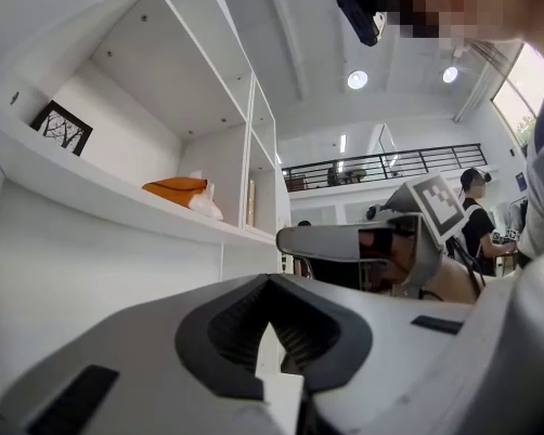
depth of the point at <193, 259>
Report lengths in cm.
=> 50.4 centimeters.
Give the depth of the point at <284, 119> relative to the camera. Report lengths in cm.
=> 361.7 centimeters.
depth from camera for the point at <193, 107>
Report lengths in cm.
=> 32.6 centimeters.
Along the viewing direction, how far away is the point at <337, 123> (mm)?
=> 3664 millimeters.
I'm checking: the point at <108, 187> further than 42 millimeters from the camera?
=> Yes.
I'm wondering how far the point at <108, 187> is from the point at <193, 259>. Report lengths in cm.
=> 44.7 centimeters.
